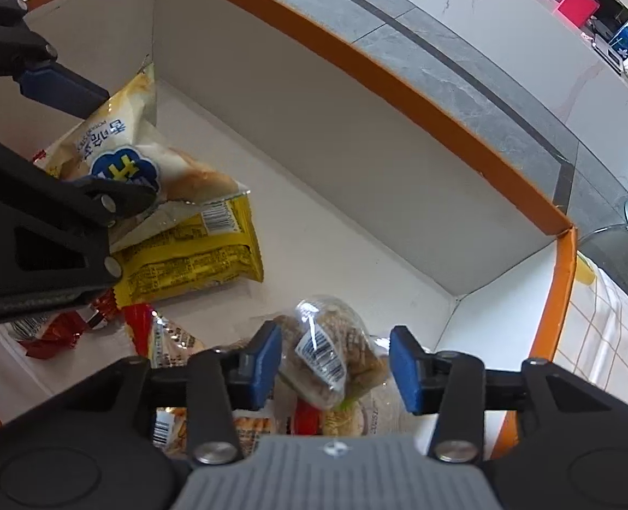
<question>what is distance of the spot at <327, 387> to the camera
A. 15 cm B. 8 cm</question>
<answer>A</answer>
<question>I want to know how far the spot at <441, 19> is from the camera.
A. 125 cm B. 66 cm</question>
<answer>A</answer>
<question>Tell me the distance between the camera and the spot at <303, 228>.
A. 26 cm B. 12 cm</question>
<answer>A</answer>
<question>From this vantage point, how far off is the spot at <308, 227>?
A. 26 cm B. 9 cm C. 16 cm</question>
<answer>A</answer>
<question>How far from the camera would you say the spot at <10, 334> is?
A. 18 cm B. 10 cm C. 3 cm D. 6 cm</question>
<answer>A</answer>
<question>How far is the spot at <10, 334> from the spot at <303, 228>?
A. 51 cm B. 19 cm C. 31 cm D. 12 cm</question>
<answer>B</answer>
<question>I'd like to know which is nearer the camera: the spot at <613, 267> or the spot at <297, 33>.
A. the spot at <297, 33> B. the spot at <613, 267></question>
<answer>A</answer>
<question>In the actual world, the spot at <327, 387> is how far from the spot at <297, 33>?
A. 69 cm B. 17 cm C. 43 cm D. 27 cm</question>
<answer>B</answer>
